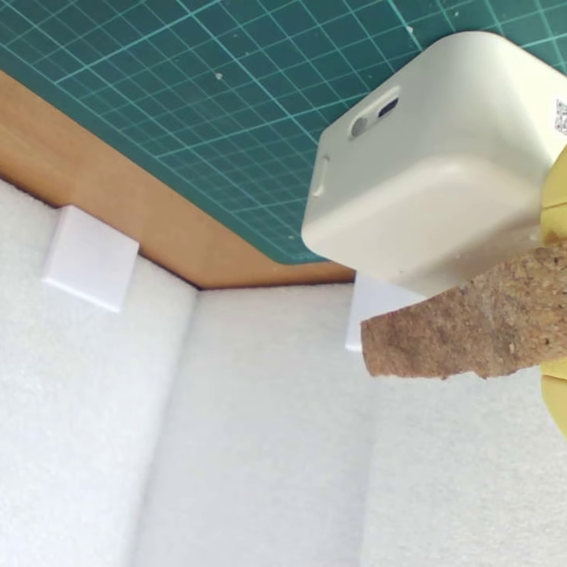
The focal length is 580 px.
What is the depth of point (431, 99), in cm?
22.2
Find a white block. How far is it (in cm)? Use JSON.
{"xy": [433, 164], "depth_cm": 21.3}
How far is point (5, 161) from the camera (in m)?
0.424
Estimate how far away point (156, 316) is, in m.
0.558
